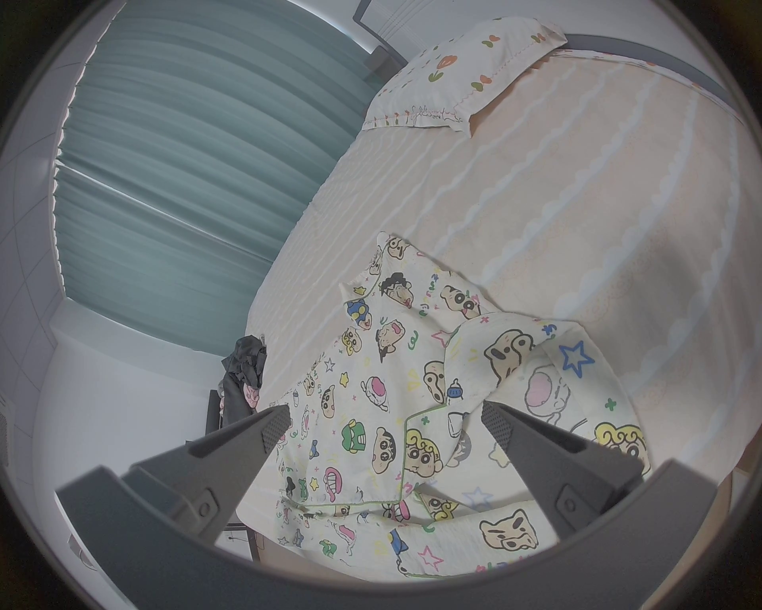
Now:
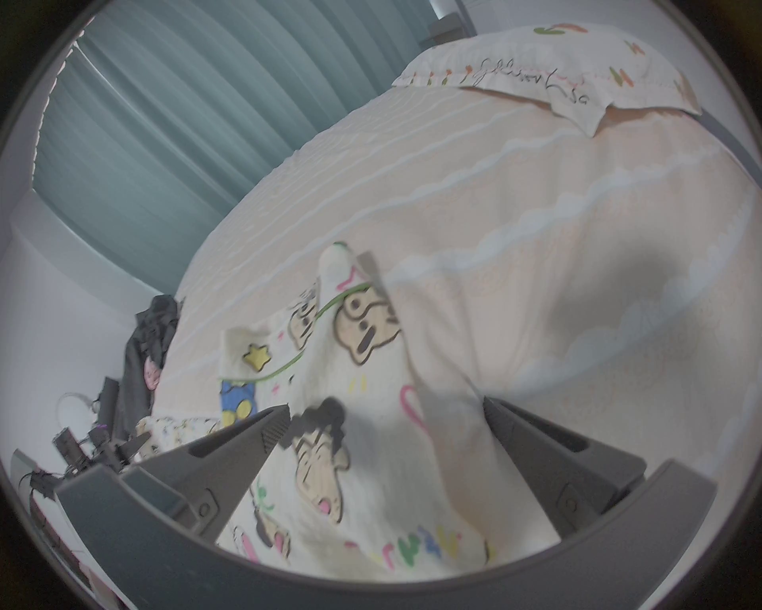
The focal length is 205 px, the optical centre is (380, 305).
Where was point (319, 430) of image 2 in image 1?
[395, 282]
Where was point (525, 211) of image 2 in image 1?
[441, 193]
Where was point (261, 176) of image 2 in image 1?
[288, 230]
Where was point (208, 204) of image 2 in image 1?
[246, 267]
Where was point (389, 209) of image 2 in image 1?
[394, 215]
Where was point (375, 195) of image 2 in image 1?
[386, 212]
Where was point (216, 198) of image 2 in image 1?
[252, 262]
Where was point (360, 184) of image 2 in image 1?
[376, 210]
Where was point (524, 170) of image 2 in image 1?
[440, 176]
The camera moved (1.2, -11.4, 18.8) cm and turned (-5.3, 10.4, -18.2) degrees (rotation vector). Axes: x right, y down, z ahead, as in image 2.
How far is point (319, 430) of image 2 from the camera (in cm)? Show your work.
In image 1: (395, 282)
Lens distortion: too large to triangulate
Depth by eye ≈ 8.4 cm
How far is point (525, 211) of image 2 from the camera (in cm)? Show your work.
In image 1: (441, 193)
Lens distortion: too large to triangulate
Depth by eye ≈ 9.5 cm
